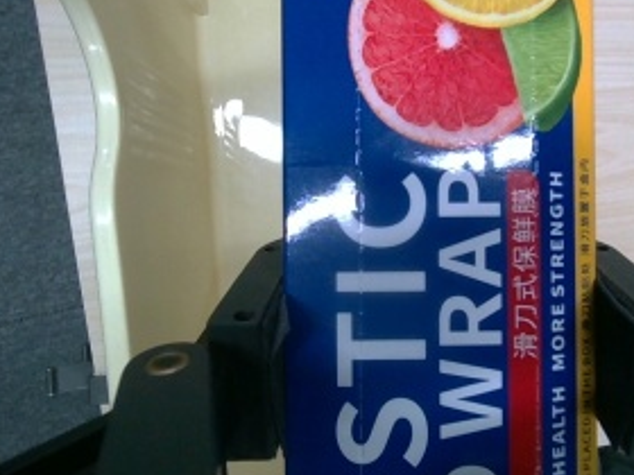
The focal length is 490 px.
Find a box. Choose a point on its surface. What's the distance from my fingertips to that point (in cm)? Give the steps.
Where the fingertips would meet: pixel (427, 272), depth ~ 11.4 cm
Box: pixel (440, 105), depth ~ 8.3 cm
Ahead = object depth - fingertip depth = 8.3 - 11.4 = -3.1 cm
Right of the fingertips ~ 0.0 cm
Down from the fingertips ~ -3.0 cm
Straight-line distance = sqrt(ahead**2 + right**2 + down**2) = sqrt((-3.1)**2 + 0.0**2 + (-3.0)**2) = 4.3 cm
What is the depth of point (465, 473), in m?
0.082
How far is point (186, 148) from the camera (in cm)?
30.0
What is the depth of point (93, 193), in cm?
19.7
